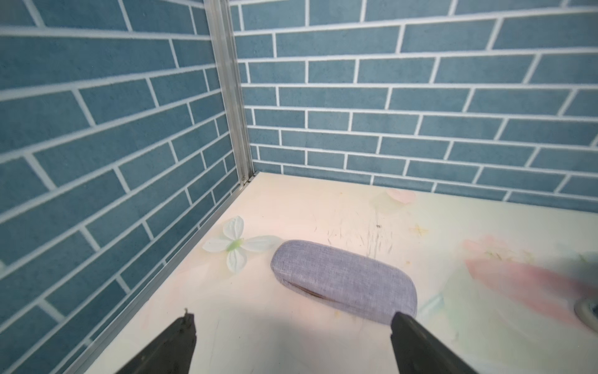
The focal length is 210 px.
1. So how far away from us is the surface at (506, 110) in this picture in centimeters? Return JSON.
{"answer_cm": 32.7}
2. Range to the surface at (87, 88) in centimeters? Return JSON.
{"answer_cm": 23.5}
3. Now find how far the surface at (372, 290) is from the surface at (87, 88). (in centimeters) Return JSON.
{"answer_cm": 37.3}
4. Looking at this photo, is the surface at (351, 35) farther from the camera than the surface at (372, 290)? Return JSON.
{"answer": true}
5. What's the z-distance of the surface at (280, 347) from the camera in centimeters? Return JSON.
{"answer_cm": 20.1}
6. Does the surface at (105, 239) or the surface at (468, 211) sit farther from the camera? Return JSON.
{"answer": "surface at (468, 211)"}
